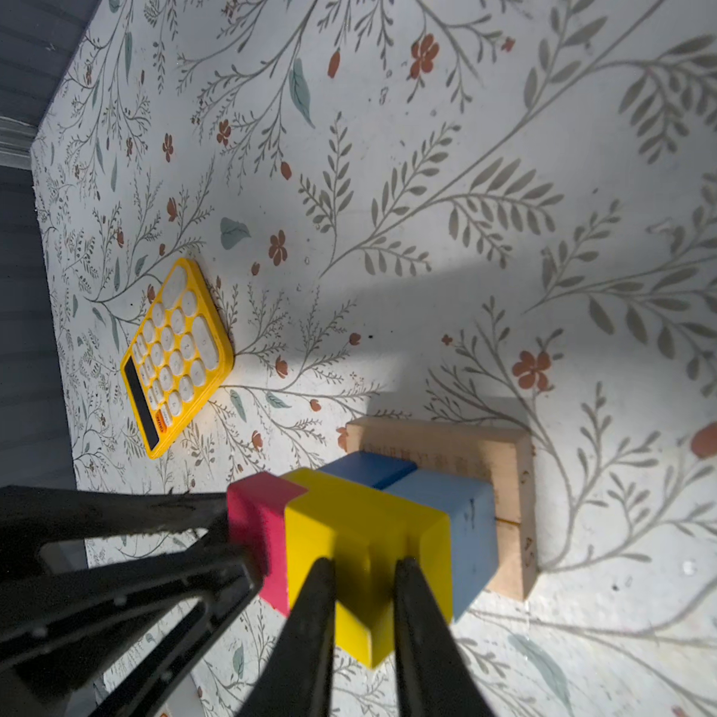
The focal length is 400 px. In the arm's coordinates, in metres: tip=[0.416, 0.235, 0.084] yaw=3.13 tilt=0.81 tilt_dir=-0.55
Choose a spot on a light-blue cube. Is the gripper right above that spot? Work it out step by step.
Light-blue cube: at (469, 527)
Spot straight below the gripper: (360, 578)
Gap right in the picture ≈ 0.008 m
Gap up in the picture ≈ -0.002 m
Picture right, in the arm's axes = (cos(yaw), sin(yaw)) = (cos(3.13), sin(3.13)) = (-1.000, 0.012)
Picture up, in the arm's axes = (-sin(yaw), cos(yaw)) = (-0.012, -1.000)
Move = gap right × picture right + gap up × picture up = 0.008 × (-1.000, 0.012) + (-0.002) × (-0.012, -1.000) = (-0.008, 0.002) m
Goal = tip + move = (0.416, 0.235) + (-0.008, 0.002) = (0.408, 0.237) m
Distance to move = √((-0.008)² + 0.002²) = 0.008 m
Lined up (within 0.02 m)? 0.008 < 0.02, so yes
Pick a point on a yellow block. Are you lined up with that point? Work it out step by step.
Yellow block: at (357, 521)
Spot straight below the gripper: (360, 578)
Gap right in the picture ≈ -0.005 m
Gap up in the picture ≈ 0.009 m
Picture right, in the arm's axes = (cos(yaw), sin(yaw)) = (cos(3.13), sin(3.13)) = (-1.000, 0.012)
Picture up, in the arm's axes = (-sin(yaw), cos(yaw)) = (-0.012, -1.000)
Move = gap right × picture right + gap up × picture up = -0.005 × (-1.000, 0.012) + 0.009 × (-0.012, -1.000) = (0.005, -0.009) m
Goal = tip + move = (0.416, 0.235) + (0.005, -0.009) = (0.421, 0.226) m
Distance to move = √(0.005² + (-0.009)²) = 0.010 m
Lined up (within 0.02 m)? 0.010 < 0.02, so yes
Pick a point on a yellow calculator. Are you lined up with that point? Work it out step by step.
Yellow calculator: at (175, 357)
Spot straight below the gripper: (360, 578)
Gap right in the picture ≈ -0.223 m
Gap up in the picture ≈ 0.030 m
Picture right, in the arm's axes = (cos(yaw), sin(yaw)) = (cos(3.13), sin(3.13)) = (-1.000, 0.012)
Picture up, in the arm's axes = (-sin(yaw), cos(yaw)) = (-0.012, -1.000)
Move = gap right × picture right + gap up × picture up = -0.223 × (-1.000, 0.012) + 0.030 × (-0.012, -1.000) = (0.223, -0.033) m
Goal = tip + move = (0.416, 0.235) + (0.223, -0.033) = (0.639, 0.202) m
Distance to move = √(0.223² + (-0.033)²) = 0.225 m
Lined up (within 0.02 m)? 0.225 ≥ 0.02, so no
